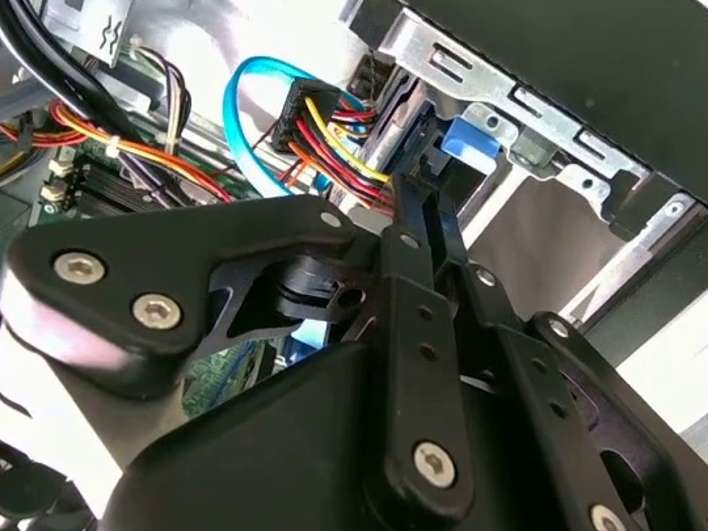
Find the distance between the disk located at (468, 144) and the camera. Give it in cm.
14.7 cm
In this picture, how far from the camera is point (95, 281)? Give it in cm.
7.2 cm
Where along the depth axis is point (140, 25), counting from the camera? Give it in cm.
29.0 cm
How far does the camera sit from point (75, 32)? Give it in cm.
23.7 cm
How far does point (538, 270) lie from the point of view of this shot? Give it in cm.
23.0 cm
